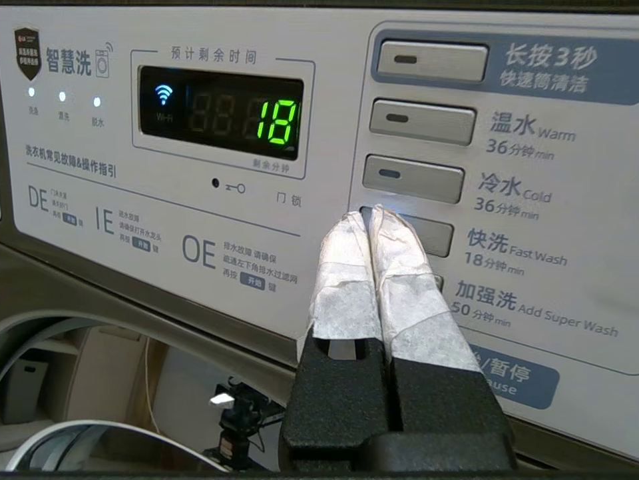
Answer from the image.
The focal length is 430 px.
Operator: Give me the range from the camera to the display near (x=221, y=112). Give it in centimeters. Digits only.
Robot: 16.7
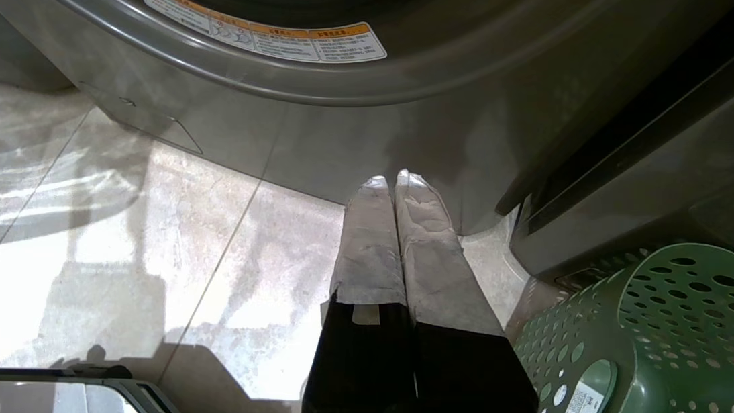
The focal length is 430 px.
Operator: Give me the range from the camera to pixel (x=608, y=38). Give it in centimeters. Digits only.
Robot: 26.2
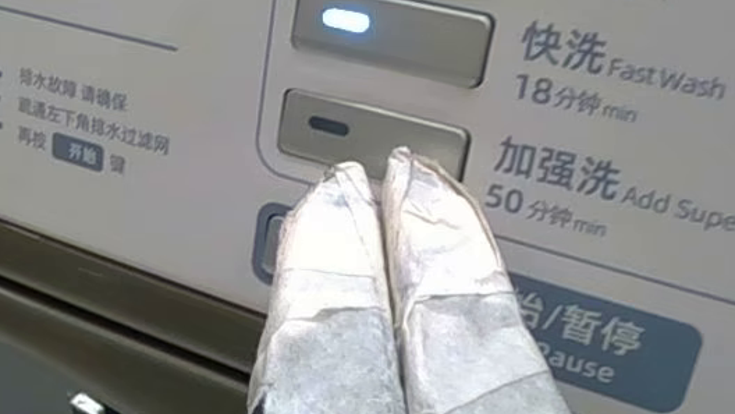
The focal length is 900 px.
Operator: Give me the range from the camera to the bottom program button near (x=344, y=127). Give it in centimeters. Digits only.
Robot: 15.4
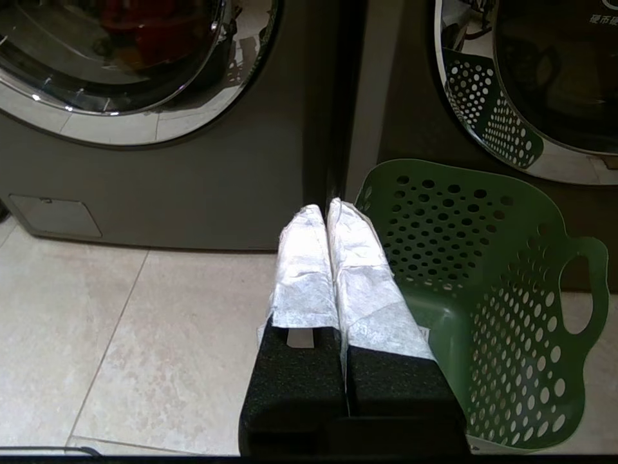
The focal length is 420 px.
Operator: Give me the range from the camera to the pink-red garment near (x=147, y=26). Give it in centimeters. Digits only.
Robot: 53.9
